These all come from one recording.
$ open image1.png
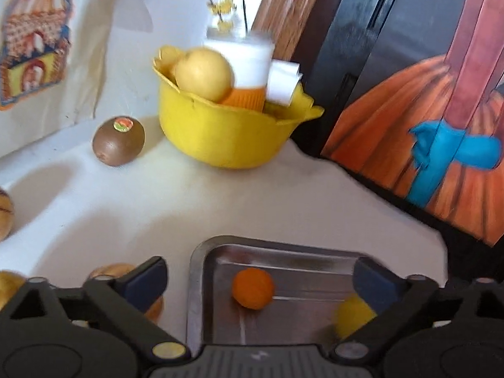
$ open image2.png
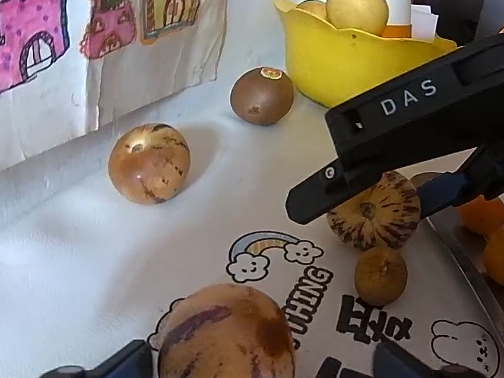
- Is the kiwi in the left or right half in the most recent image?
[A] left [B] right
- B
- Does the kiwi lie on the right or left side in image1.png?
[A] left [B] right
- A
